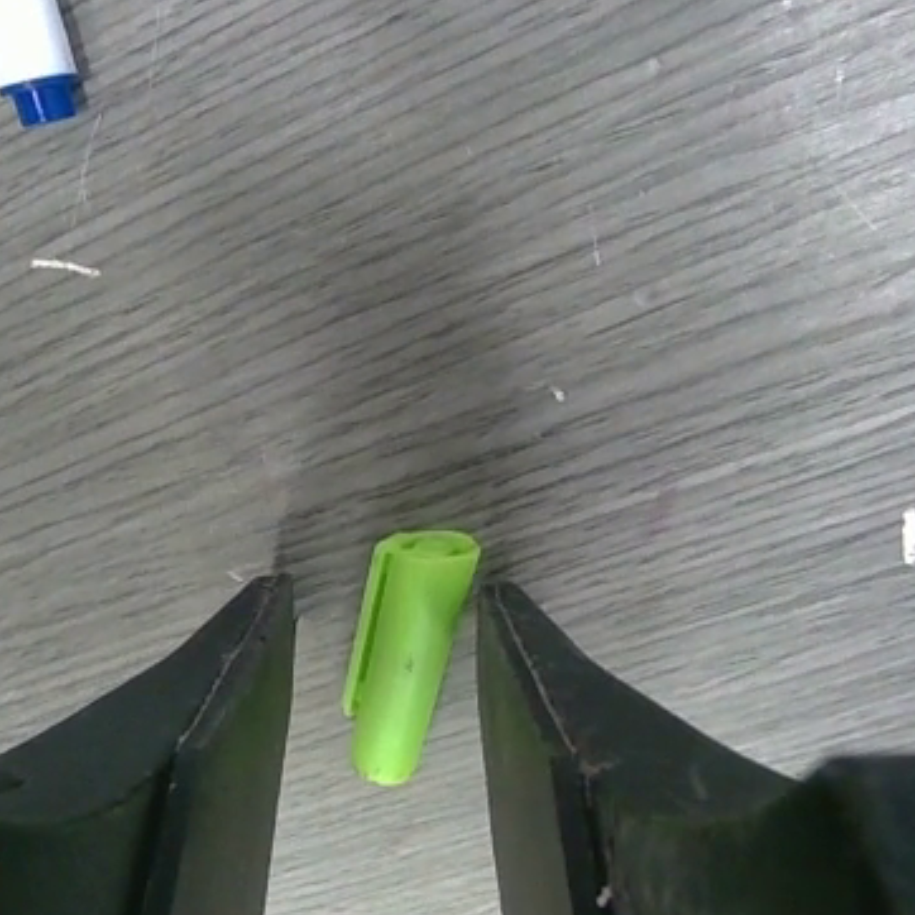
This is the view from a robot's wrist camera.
Prompt: In the real world, how wide is the lime-green pen cap located at (408, 658)? (Unit: inches) Return JSON.
Response: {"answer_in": 0.6}

Prompt: How far off is the lime-green pen cap located at (408, 658) from whoever took this picture? (Unit: inches) Return JSON.
Response: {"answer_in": 5.5}

Prompt: Estimate the physical length of the lime-green pen cap located at (408, 658) from the picture. (Unit: inches) Return JSON.
Response: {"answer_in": 1.6}

